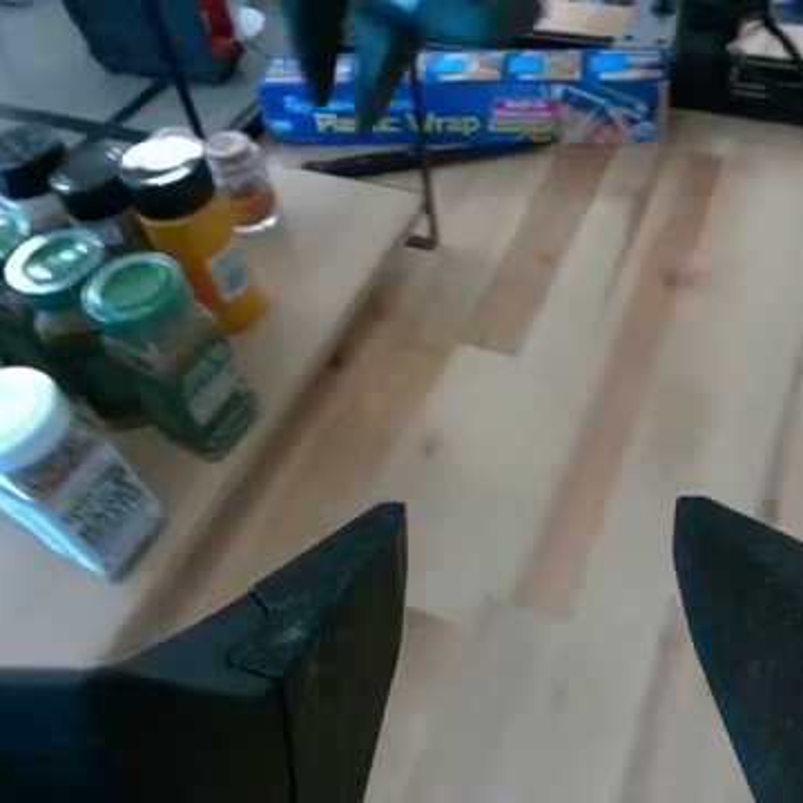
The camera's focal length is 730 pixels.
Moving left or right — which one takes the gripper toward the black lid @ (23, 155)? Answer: left
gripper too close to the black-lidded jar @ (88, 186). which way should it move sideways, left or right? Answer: right
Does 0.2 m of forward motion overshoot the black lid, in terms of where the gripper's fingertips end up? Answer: no
